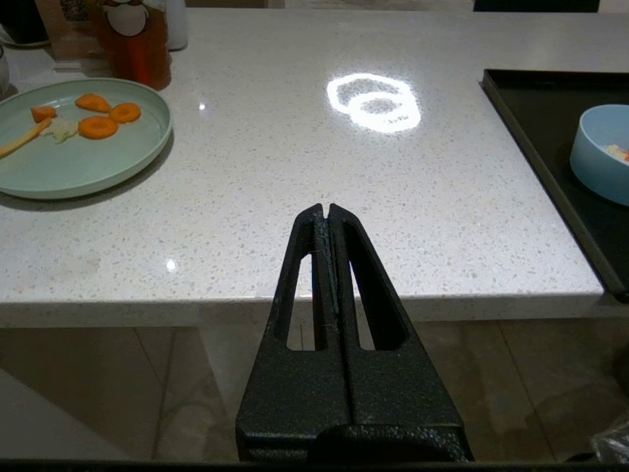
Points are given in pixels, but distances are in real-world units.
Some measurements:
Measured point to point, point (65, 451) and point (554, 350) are one hundred thirty-three centimetres apart.
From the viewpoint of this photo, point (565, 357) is one hundred thirty-two centimetres away.
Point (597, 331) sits one hundred forty centimetres from the camera.
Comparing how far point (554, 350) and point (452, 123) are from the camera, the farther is point (554, 350).
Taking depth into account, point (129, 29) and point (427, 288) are forty-one centimetres apart.
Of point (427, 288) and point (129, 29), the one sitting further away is point (129, 29).
